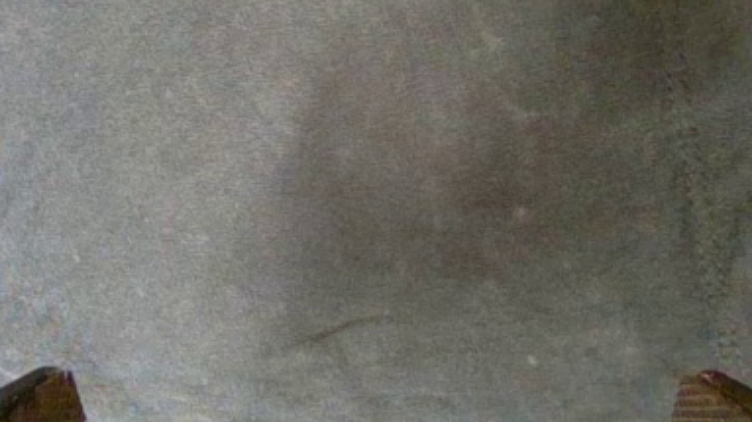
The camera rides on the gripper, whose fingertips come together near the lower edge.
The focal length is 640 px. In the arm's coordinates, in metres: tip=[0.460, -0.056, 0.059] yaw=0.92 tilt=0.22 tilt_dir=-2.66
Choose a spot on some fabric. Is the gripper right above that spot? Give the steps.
Fabric: at (273, 122)
Spot straight below the gripper: (428, 230)
Gap right in the image ≈ -0.039 m
Gap up in the image ≈ 0.025 m
Image right, in the arm's axes = (cos(yaw), sin(yaw)) = (cos(0.92), sin(0.92)) = (0.606, 0.796)
Image up, in the arm's axes = (-sin(yaw), cos(yaw)) = (-0.796, 0.606)
Move = gap right * image right + gap up * image up = -0.039 * (0.606, 0.796) + 0.025 * (-0.796, 0.606) = (-0.044, -0.016) m
Target = tip + move = (0.460, -0.056) + (-0.044, -0.016) = (0.416, -0.072) m
Distance to move = sqrt((-0.044)^2 + (-0.016)^2) = 0.047 m
Lined up (within 0.02 m)? 0.047 >= 0.02, so no
